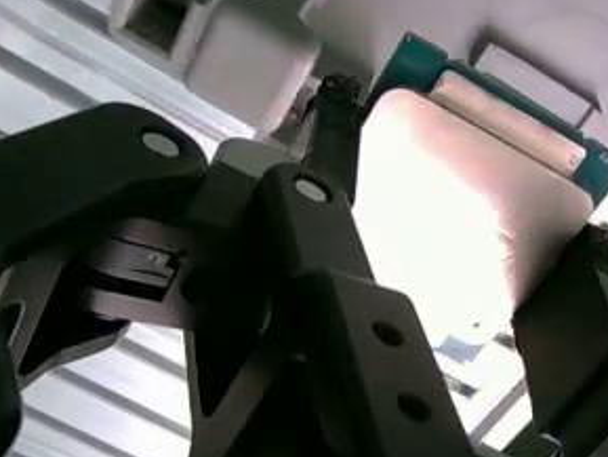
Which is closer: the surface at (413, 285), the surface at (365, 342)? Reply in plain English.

Depth-wise, of the surface at (413, 285) and the surface at (365, 342), the nearer is the surface at (365, 342).

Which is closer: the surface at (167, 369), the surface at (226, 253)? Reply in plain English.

Depth-wise, of the surface at (167, 369) and the surface at (226, 253), the nearer is the surface at (226, 253).

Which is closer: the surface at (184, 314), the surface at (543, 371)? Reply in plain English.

Depth-wise, of the surface at (184, 314) and the surface at (543, 371), the nearer is the surface at (184, 314).

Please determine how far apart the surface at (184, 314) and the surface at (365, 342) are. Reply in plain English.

A string stretched from the surface at (184, 314) to the surface at (365, 342) would measure 3.5 centimetres.

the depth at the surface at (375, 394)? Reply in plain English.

The distance between the lens and the surface at (375, 394) is 7.6 centimetres.

